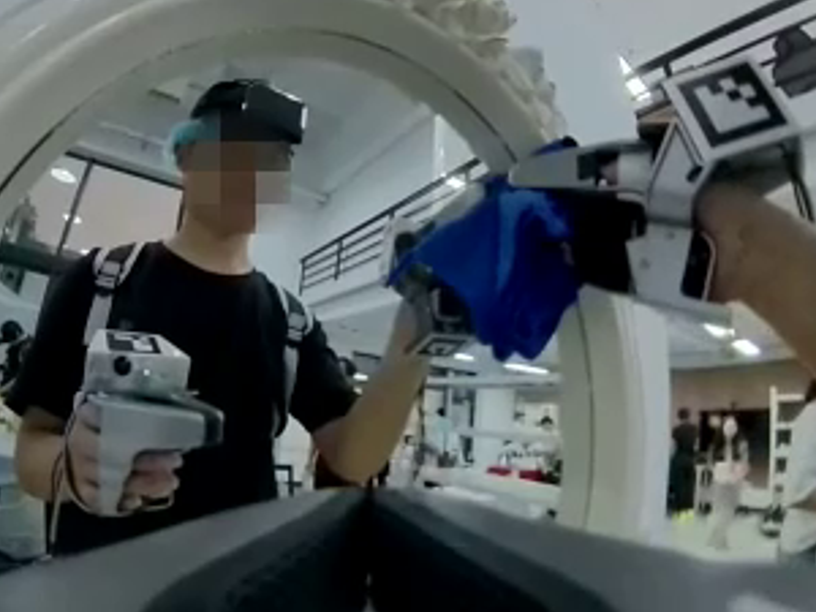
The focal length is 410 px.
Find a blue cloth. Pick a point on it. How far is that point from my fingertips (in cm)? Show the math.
Where the fingertips would meet: at (385, 474), depth: about 11.0 cm
Blue cloth: at (499, 254), depth: about 28.0 cm
Ahead = object depth - fingertip depth = 28.0 - 11.0 = 17.0 cm
Right of the fingertips: about 9.2 cm
Down from the fingertips: about -7.5 cm
Distance = sqrt(ahead^2 + right^2 + down^2) = sqrt(17.0^2 + 9.2^2 + (-7.5)^2) = 20.7 cm
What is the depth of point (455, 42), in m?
0.265
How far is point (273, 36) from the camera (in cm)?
22.5
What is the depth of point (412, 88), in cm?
30.7
